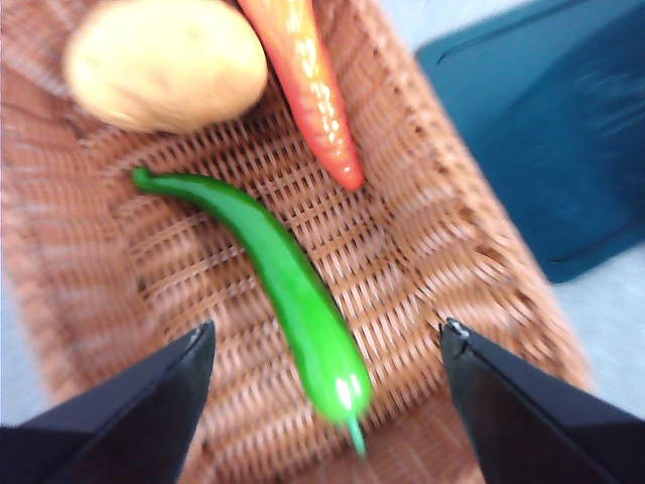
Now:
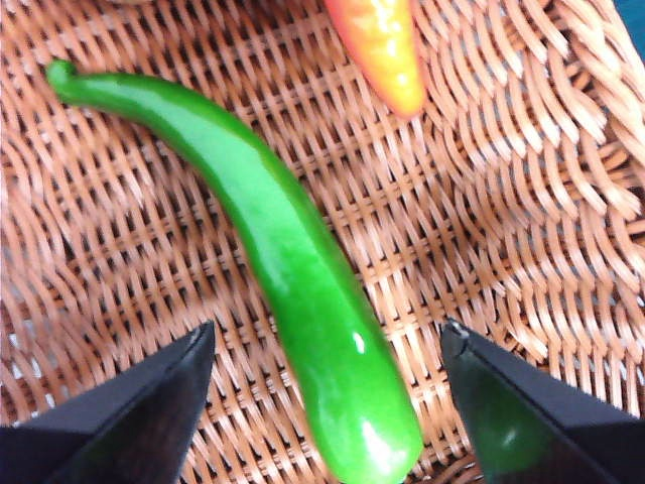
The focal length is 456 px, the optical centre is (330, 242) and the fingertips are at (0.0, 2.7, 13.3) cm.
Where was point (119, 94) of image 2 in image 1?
[178, 186]
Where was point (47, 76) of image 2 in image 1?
[131, 176]
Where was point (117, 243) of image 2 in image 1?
[172, 278]
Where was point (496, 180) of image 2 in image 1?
[408, 227]
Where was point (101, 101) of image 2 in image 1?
[167, 190]
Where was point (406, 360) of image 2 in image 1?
[363, 344]
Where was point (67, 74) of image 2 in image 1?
[145, 175]
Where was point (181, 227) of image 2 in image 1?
[214, 265]
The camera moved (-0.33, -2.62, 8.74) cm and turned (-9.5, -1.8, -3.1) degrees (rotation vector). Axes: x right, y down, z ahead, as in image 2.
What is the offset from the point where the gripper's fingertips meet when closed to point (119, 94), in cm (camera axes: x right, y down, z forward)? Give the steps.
In image 1: (178, 186)
Lens distortion: small
With the camera's turn undone = (178, 186) rotated by (9.5, 1.8, 3.1) degrees = (194, 100)
Disparity in x = 194 − 119 = 75 px
Pixels from centre = 194 − 330 = -136 px
Depth = (focal length × move right − pixels from centre × move ahead) / disparity = (456 × (-0.33) − (-136) × 8.74) / 75 = (-150.48 − (-1188.64)) / 75 = 1038.16 / 75 = 13.8 cm
Right of the camera = (x − centre x) × depth / focal length = (119 − 330) × 13.8 / 456 = -6.4 cm
Down from the camera = (y − centre y) × depth / focal length = (94 − 242) × 13.8 / 456 = -4.5 cm
From the fingertips = (right, down, depth) − fingertips = (-6.4, -4.5, 13.8) − (0.0, 2.7, 13.3) = (-6.4, -7.2, 0.5) cm
Between the fingers? no
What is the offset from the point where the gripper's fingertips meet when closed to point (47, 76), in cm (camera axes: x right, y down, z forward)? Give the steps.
In image 1: (131, 176)
Lens distortion: small
With the camera's turn undone = (131, 176) rotated by (9.5, 1.8, 3.1) degrees = (146, 87)
Disparity in x = 146 − 47 = 99 px
Pixels from centre = 146 − 330 = -184 px
Depth = (focal length × move right − pixels from centre × move ahead) / disparity = (456 × (-0.33) − (-184) × 8.74) / 99 = (-150.48 − (-1608.16)) / 99 = 1457.68 / 99 = 14.7 cm
Right of the camera = (x − centre x) × depth / focal length = (47 − 330) × 14.7 / 456 = -9.1 cm
Down from the camera = (y − centre y) × depth / focal length = (76 − 242) × 14.7 / 456 = -5.4 cm
From the fingertips = (right, down, depth) − fingertips = (-9.1, -5.4, 14.7) − (0.0, 2.7, 13.3) = (-9.1, -8.1, 1.4) cm
Between the fingers? no
